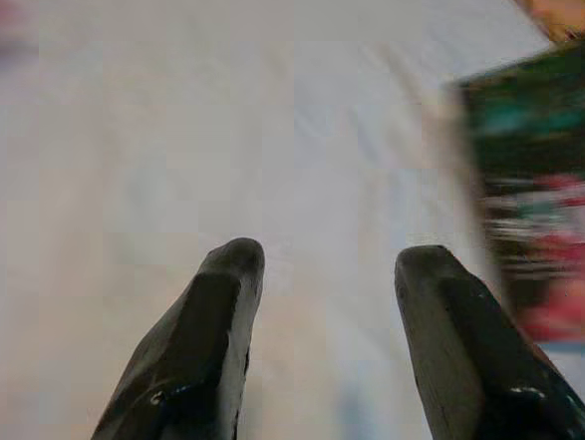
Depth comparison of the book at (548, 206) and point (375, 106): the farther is point (375, 106).
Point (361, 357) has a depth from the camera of 7.1in.
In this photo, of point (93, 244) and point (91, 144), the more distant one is point (91, 144).
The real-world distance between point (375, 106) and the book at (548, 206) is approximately 5.9in.
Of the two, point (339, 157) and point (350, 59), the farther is point (350, 59).
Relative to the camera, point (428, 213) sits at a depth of 9.5in.
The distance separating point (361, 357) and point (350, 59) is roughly 11.3in.
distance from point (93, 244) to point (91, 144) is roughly 3.3in
